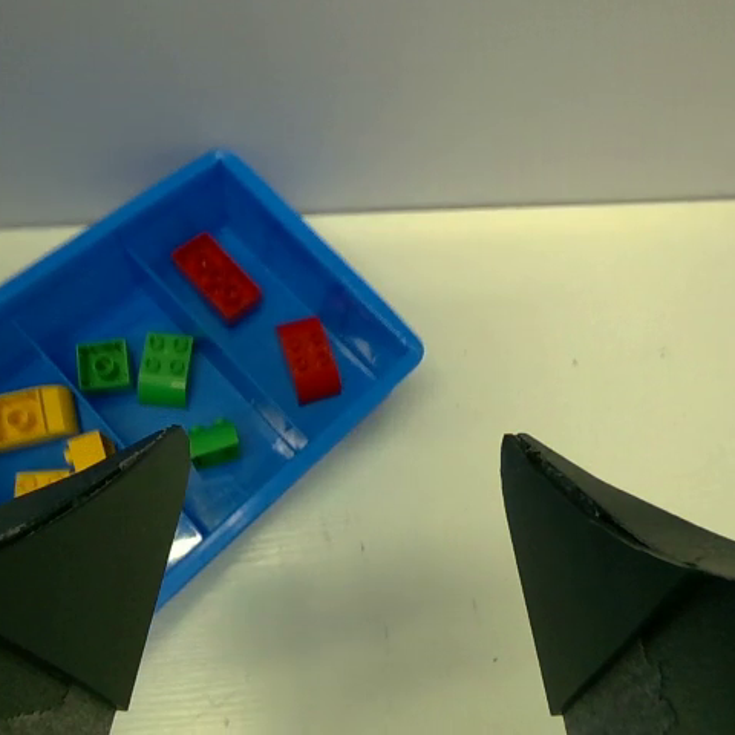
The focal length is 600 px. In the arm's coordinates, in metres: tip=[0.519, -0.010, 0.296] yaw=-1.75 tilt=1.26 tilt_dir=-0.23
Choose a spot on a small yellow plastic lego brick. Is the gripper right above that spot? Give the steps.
Small yellow plastic lego brick: at (26, 417)
Going straight down, the gripper lands at: (298, 547)
Gap right in the image ≈ -0.178 m
Gap up in the image ≈ 0.071 m
Image right, in the arm's axes = (cos(yaw), sin(yaw)) = (cos(-1.75), sin(-1.75)) = (-0.178, -0.984)
Image up, in the arm's axes = (-sin(yaw), cos(yaw)) = (0.984, -0.178)
Move = gap right × image right + gap up × image up = -0.178 × (-0.178, -0.984) + 0.071 × (0.984, -0.178) = (0.102, 0.163) m
Goal = tip + move = (0.519, -0.010) + (0.102, 0.163) = (0.621, 0.153) m
Distance to move = √(0.102² + 0.163²) = 0.192 m
Lined up (within 0.02 m)? 0.192 ≥ 0.02, so no
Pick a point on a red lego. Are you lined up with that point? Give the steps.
Red lego: at (201, 259)
Going straight down, the gripper lands at: (298, 547)
Gap right in the image ≈ -0.082 m
Gap up in the image ≈ 0.196 m
Image right, in the arm's axes = (cos(yaw), sin(yaw)) = (cos(-1.75), sin(-1.75)) = (-0.178, -0.984)
Image up, in the arm's axes = (-sin(yaw), cos(yaw)) = (0.984, -0.178)
Move = gap right × image right + gap up × image up = -0.082 × (-0.178, -0.984) + 0.196 × (0.984, -0.178) = (0.207, 0.046) m
Goal = tip + move = (0.519, -0.010) + (0.207, 0.046) = (0.726, 0.036) m
Distance to move = √(0.207² + 0.046²) = 0.212 m
Lined up (within 0.02 m)? 0.212 ≥ 0.02, so no
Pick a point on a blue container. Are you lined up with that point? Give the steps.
Blue container: at (112, 284)
Going straight down, the gripper lands at: (298, 547)
Gap right in the image ≈ -0.138 m
Gap up in the image ≈ 0.167 m
Image right, in the arm's axes = (cos(yaw), sin(yaw)) = (cos(-1.75), sin(-1.75)) = (-0.178, -0.984)
Image up, in the arm's axes = (-sin(yaw), cos(yaw)) = (0.984, -0.178)
Move = gap right × image right + gap up × image up = -0.138 × (-0.178, -0.984) + 0.167 × (0.984, -0.178) = (0.189, 0.106) m
Goal = tip + move = (0.519, -0.010) + (0.189, 0.106) = (0.708, 0.096) m
Distance to move = √(0.189² + 0.106²) = 0.217 m
Lined up (within 0.02 m)? 0.217 ≥ 0.02, so no
